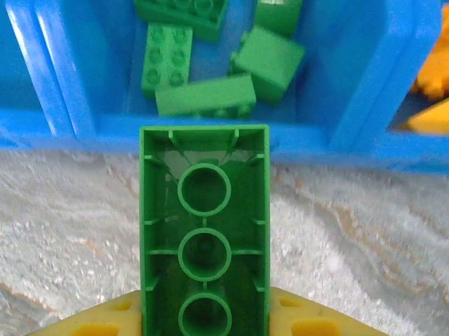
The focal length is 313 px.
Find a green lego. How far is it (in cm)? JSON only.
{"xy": [205, 252], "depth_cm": 8.9}
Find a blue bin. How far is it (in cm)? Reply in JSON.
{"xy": [124, 128], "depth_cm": 17.3}
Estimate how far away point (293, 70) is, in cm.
20.1
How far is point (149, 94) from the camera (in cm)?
21.8
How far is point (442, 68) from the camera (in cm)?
20.6
